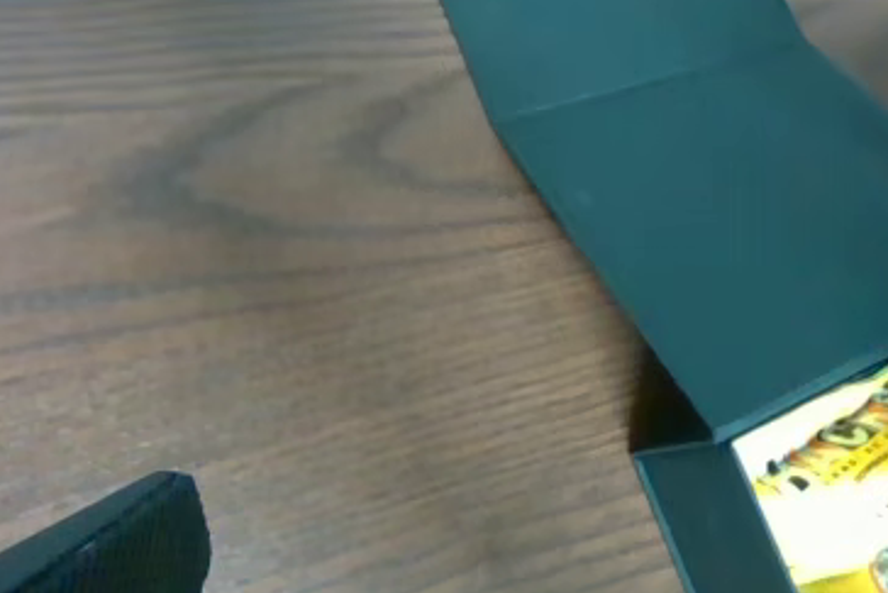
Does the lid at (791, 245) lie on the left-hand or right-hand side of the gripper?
Right
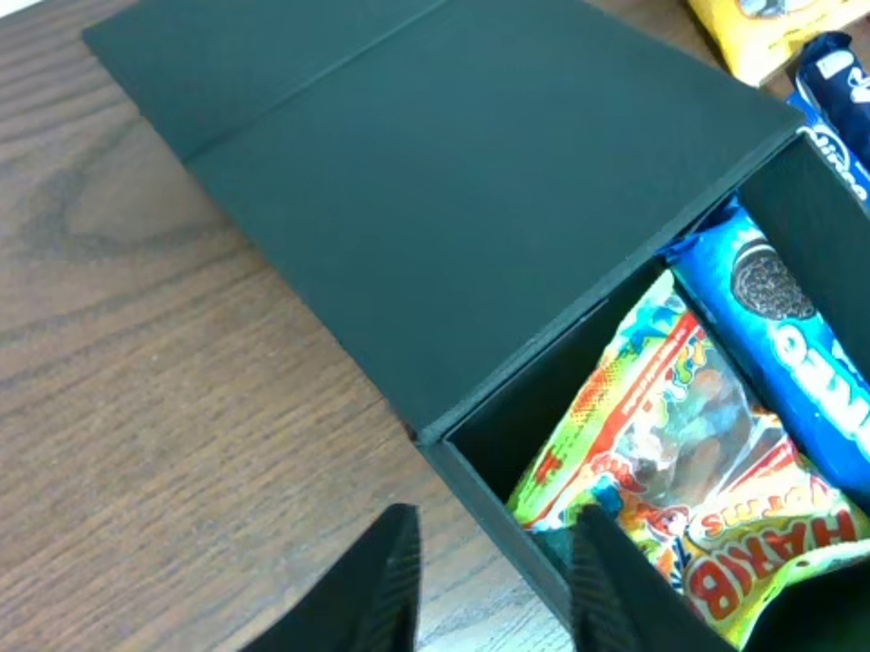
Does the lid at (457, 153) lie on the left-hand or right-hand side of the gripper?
Left
